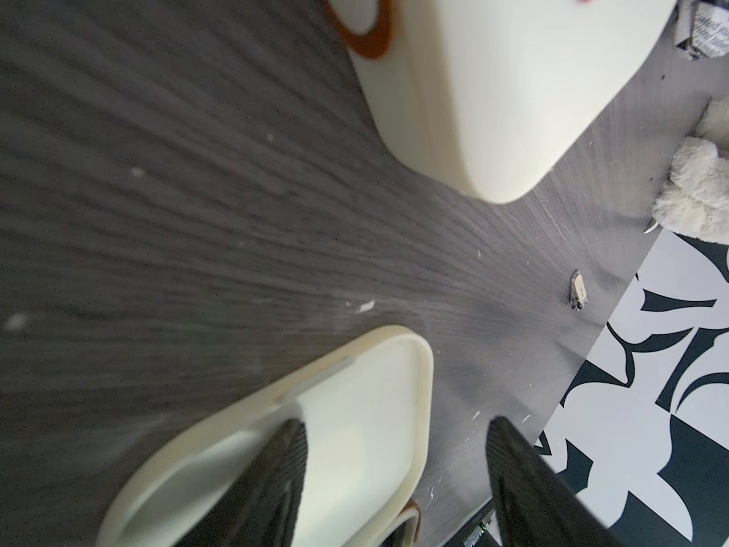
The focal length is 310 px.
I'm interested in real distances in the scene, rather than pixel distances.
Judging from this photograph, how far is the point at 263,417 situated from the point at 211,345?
0.026 m

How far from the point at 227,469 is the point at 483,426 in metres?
0.248

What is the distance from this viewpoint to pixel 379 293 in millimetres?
101

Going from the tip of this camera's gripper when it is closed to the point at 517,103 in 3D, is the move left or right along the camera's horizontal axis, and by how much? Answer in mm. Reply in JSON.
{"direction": "right", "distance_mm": 22}

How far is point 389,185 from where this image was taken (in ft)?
0.275

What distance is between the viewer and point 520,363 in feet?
0.861

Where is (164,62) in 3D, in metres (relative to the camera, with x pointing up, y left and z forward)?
(0.030, 0.030, 0.047)

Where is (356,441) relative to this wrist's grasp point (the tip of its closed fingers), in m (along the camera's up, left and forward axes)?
(-0.013, 0.011, 0.024)

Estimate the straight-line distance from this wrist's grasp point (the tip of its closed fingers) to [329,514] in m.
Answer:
0.060

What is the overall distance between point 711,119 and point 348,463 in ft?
1.728

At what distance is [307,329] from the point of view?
0.290 ft

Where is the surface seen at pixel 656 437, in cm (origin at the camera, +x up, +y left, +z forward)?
(-29.7, -56.6, 55.3)

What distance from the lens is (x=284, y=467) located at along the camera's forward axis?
0.082m

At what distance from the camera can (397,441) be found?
14.4cm

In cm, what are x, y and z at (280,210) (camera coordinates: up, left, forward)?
(1.3, 1.8, 6.8)

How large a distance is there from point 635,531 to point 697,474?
151 millimetres

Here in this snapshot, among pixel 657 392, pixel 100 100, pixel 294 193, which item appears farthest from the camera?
pixel 657 392

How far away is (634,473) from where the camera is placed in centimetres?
56.5

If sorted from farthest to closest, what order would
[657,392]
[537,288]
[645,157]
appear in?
[657,392] → [645,157] → [537,288]

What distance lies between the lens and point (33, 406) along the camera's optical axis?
58 millimetres

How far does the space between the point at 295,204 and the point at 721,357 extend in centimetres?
82.5

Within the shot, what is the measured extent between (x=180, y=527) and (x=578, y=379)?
0.794 m

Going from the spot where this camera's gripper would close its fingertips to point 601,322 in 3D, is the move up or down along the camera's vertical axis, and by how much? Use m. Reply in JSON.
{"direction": "down", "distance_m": 0.035}

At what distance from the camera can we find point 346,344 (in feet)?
0.334

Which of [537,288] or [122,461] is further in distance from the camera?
[537,288]

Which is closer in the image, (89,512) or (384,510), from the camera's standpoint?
(89,512)

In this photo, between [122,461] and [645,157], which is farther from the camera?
[645,157]
